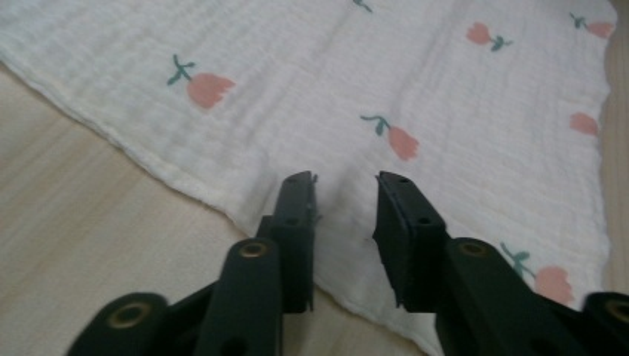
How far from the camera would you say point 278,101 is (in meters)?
0.137

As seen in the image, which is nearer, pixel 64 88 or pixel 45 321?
pixel 45 321

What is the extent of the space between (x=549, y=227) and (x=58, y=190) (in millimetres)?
189

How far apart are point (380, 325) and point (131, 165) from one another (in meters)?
0.101

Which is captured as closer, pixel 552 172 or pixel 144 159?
pixel 144 159

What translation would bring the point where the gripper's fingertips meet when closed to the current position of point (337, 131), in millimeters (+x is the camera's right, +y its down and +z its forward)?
(-1, -26, 11)

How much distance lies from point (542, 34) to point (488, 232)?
151 mm

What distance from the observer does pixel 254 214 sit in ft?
0.327

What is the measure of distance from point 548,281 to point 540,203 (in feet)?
0.111

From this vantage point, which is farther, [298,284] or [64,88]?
[64,88]

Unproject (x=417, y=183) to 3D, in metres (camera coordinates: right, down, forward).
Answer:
(0.038, 0.002, 0.120)

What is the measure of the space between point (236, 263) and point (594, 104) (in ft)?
0.717

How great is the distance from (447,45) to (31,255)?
0.201 metres

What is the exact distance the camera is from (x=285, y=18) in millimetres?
159

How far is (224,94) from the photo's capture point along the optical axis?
0.133 meters

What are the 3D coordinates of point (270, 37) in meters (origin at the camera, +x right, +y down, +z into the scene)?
(-0.021, -0.066, 0.151)

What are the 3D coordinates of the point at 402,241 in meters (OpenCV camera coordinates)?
(0.020, 0.014, 0.074)

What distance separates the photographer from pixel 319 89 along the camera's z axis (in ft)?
0.473

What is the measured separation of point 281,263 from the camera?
0.072 meters

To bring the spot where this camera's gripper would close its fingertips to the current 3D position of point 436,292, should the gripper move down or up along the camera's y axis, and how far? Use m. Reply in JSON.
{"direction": "down", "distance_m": 0.019}

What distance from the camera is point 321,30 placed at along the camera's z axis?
0.529ft

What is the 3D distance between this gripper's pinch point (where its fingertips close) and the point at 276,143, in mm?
35

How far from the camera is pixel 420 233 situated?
7.0 centimetres

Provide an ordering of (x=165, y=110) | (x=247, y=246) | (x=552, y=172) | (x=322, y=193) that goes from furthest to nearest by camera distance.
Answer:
(x=552, y=172), (x=165, y=110), (x=322, y=193), (x=247, y=246)

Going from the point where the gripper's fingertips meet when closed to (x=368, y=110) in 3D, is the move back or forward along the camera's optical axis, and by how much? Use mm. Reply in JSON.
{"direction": "forward", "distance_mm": 30}

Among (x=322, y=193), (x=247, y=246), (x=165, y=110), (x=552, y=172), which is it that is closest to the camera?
(x=247, y=246)

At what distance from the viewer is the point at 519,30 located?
19.8cm
